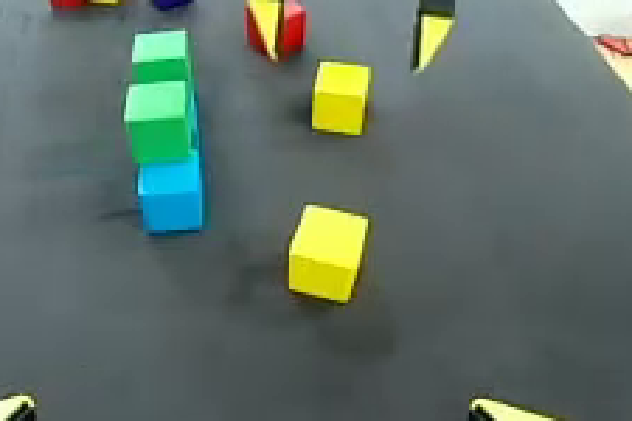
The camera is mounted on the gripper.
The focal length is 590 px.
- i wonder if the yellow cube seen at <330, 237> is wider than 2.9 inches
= no
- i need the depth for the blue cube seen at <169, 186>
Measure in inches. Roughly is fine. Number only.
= 12
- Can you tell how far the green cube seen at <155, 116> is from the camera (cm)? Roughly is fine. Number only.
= 29
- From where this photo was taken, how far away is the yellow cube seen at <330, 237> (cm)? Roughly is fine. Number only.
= 27
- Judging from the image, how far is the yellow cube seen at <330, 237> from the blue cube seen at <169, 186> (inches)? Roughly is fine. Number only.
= 3
